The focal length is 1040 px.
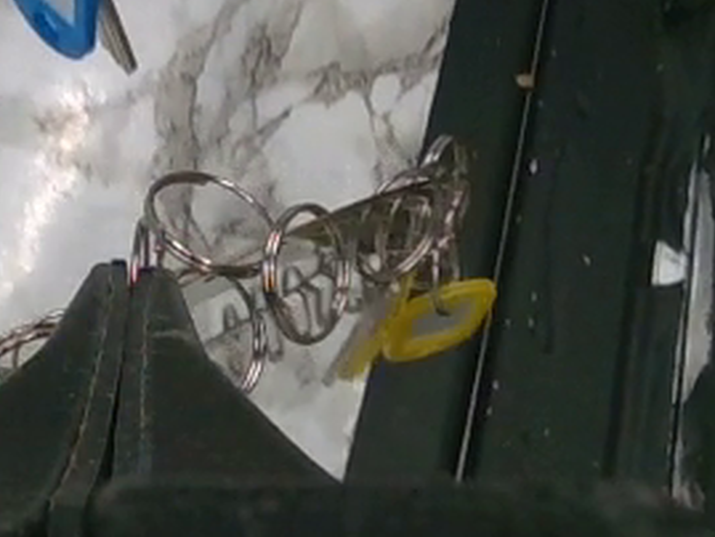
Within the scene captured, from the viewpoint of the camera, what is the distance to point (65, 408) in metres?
0.09

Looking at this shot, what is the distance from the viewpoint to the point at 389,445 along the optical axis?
0.34m

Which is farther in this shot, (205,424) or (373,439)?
(373,439)

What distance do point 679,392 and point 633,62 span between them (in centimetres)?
12.4

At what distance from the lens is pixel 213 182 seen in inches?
13.60

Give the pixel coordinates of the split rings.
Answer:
[227,243]

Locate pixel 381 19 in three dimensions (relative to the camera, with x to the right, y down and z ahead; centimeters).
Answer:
(0.9, -9.2, 38.4)

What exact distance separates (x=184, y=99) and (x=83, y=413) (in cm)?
27.5

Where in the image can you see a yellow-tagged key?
[439,317]

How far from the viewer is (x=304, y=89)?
0.37 metres

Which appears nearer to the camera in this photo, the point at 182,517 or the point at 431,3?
the point at 182,517

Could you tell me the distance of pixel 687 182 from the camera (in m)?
0.39

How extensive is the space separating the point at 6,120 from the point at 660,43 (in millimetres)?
245

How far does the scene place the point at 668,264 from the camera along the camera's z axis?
14.92 inches

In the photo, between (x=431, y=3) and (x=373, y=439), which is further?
(x=431, y=3)

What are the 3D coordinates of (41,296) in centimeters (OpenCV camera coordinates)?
(-9.9, 0.9, 32.0)

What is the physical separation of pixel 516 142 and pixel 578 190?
0.087ft

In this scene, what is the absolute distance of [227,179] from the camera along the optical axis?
0.35 meters

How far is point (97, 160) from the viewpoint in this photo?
13.35 inches
